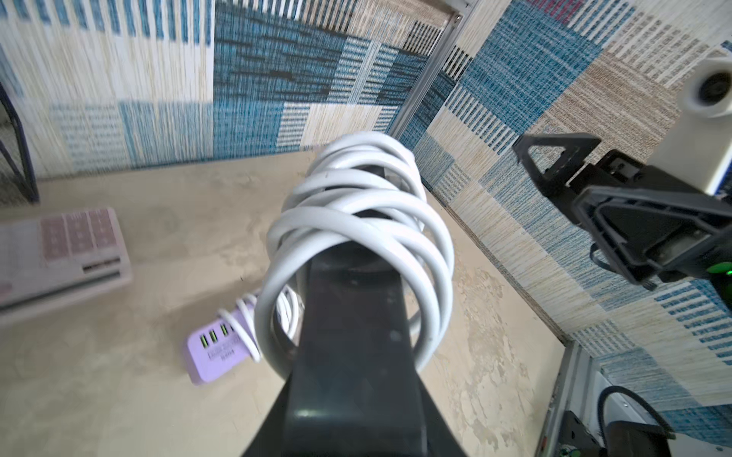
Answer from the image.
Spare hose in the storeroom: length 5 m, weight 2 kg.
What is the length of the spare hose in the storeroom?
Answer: The spare hose is 5 m long.
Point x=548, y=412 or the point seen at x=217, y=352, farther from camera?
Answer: point x=548, y=412
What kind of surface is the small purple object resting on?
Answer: It is resting on a beige tabletop with a mottled look.
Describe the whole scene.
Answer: A loop of thick white cable hangs around a dark gripper part above a beige tabletop. A small purple block with ports and a white cord lies on the table, and a pale device sits at the left. Patterned blue and cream panels stand behind and to the right, with another black robotic gripper at the upper right.
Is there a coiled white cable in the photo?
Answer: Yes, there is.
